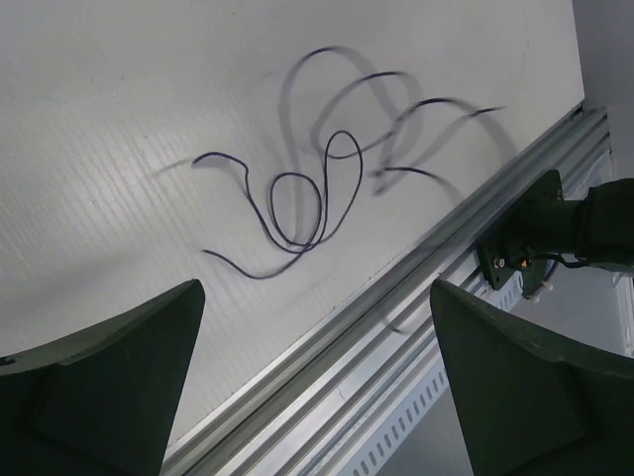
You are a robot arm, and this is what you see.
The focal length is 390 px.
Camera-to-spot at (145, 196) range? Answer in cm. Format: JSON
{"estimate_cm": 22.8}

Tell me if the spot at (44, 462) is beyond 3.3 centimetres from the camera. Format: JSON
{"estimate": true}

Estimate the distance from the camera to the spot at (55, 263). Answer in cm. Format: JSON
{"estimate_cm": 20.5}

What depth does the camera see the spot at (371, 226) at? Answer in cm. Format: JSON
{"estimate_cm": 33.8}

Taking 3 centimetres as the threshold, is the spot at (572, 361) beyond it from the camera? Format: JSON
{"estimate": true}

How far from the camera would you say the spot at (553, 88) is? Answer in cm. Format: JSON
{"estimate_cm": 51.8}

